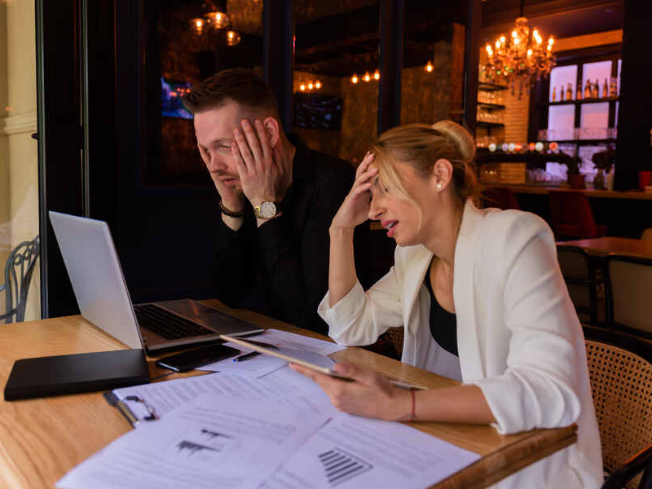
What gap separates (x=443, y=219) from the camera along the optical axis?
1377 mm

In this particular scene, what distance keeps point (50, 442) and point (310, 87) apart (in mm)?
2640

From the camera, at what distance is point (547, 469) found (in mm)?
1108

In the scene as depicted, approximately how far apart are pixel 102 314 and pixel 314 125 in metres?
2.15

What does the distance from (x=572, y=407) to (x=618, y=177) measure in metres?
7.73

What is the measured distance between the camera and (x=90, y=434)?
90 cm

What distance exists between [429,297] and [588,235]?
5.88 meters

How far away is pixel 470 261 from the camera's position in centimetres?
124

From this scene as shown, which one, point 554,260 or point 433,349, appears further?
point 433,349

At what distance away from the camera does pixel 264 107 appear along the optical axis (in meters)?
1.86

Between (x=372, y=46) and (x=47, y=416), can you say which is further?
(x=372, y=46)

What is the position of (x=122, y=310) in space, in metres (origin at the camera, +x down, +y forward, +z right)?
(0.14, 1.25, -0.42)

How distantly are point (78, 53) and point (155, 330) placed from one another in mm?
1385

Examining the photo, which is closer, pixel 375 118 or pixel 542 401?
pixel 542 401

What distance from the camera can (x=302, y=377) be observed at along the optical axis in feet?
3.76

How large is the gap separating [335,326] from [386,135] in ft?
1.56

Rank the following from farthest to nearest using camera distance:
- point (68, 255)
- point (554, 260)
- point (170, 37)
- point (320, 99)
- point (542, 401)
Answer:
point (320, 99), point (170, 37), point (68, 255), point (554, 260), point (542, 401)

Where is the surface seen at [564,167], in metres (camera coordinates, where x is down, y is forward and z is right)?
(-1.38, 10.94, 4.26)

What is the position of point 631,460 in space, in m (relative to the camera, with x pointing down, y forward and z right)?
(0.37, 1.06, 0.53)

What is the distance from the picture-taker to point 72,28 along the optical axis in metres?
2.30

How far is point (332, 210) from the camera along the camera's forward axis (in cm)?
188

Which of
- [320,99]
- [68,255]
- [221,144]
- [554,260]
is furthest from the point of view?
[320,99]

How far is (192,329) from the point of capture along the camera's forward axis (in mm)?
1474
